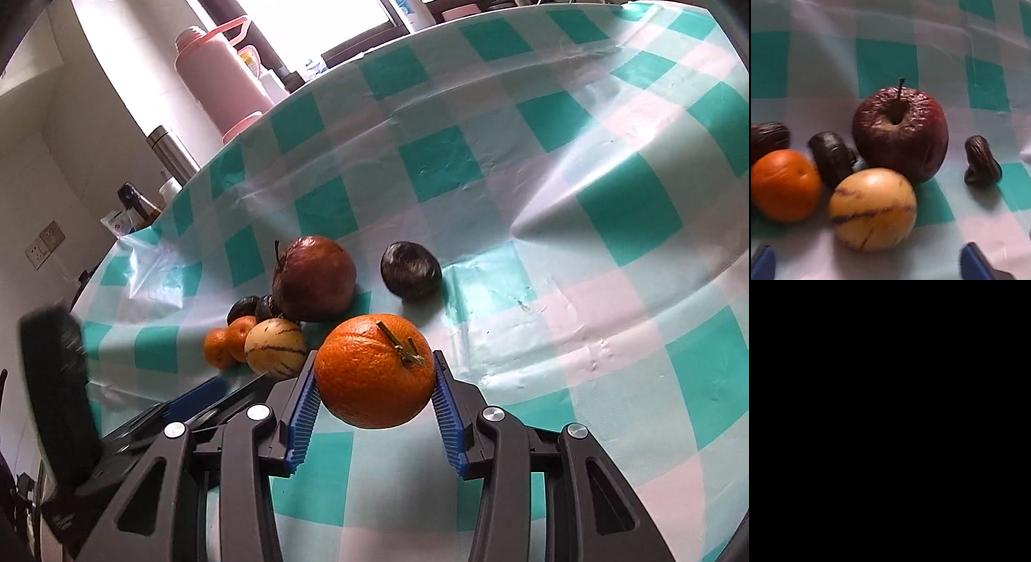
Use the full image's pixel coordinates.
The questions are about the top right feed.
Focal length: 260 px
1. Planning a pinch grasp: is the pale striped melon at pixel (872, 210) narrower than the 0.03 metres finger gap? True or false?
false
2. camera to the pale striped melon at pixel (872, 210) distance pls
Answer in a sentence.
Along the camera's viewing axis, the pale striped melon at pixel (872, 210) is 0.127 metres out.
